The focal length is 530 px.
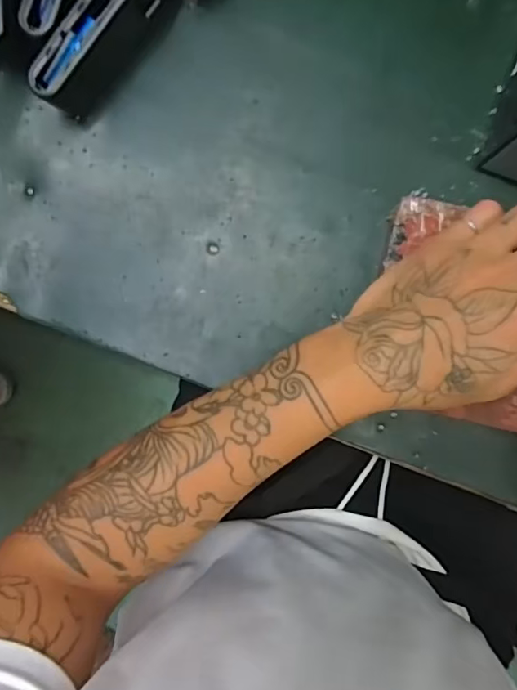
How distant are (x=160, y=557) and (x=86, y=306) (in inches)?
7.21

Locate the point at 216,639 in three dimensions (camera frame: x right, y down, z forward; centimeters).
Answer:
(-2.4, 17.1, 30.4)

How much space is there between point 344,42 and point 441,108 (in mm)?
81

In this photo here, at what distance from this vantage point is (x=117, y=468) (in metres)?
0.34

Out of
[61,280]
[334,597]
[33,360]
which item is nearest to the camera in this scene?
[334,597]

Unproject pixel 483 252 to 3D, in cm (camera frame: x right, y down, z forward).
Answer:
(12.2, -5.0, 28.0)

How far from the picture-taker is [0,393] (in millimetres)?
1144

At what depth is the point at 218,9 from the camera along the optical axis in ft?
1.23

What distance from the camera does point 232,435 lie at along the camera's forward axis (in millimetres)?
312

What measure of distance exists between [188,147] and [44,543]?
0.27 meters

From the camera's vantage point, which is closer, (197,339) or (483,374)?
(483,374)

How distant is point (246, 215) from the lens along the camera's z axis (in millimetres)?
379

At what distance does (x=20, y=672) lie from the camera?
0.858 ft

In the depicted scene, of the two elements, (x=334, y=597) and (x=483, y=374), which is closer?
(x=483, y=374)

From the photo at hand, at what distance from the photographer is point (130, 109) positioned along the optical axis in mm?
384

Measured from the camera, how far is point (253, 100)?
14.76 inches

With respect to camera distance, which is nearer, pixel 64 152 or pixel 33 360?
pixel 64 152

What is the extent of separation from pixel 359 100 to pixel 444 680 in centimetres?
38.5

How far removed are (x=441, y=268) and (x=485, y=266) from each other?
0.02m

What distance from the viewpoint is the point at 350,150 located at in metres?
0.37

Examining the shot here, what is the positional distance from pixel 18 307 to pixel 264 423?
207 millimetres

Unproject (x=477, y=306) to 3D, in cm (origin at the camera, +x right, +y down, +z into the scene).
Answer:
(11.3, -1.9, 26.6)

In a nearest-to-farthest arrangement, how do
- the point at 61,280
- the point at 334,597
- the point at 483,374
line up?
the point at 483,374, the point at 334,597, the point at 61,280
